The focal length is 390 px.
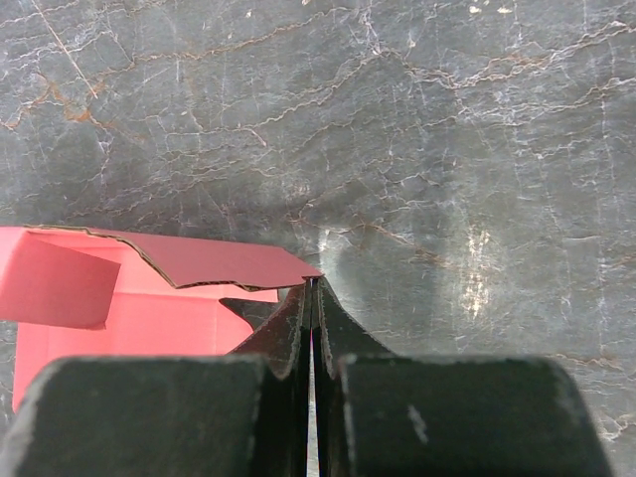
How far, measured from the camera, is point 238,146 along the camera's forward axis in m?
0.180

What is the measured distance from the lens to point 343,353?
0.080 metres

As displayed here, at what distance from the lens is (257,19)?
171 mm

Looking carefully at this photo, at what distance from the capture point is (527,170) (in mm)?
150

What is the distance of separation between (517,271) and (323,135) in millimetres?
98

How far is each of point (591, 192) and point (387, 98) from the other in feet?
0.283

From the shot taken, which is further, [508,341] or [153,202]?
[153,202]

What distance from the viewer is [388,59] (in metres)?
0.158

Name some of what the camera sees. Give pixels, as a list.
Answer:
- box (199, 260)

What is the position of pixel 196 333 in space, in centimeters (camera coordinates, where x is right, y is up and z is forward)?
(-6.1, -4.8, 19.8)

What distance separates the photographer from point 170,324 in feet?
0.656

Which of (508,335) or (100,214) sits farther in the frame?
(100,214)

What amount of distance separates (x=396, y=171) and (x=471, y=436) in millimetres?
142

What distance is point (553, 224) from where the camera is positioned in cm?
15.0

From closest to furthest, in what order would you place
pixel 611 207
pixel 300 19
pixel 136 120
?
pixel 611 207, pixel 300 19, pixel 136 120

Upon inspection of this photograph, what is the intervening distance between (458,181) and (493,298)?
50 mm

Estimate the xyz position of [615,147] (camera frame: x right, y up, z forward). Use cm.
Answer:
(11.0, 3.4, 14.1)

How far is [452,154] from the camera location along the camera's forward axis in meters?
0.157
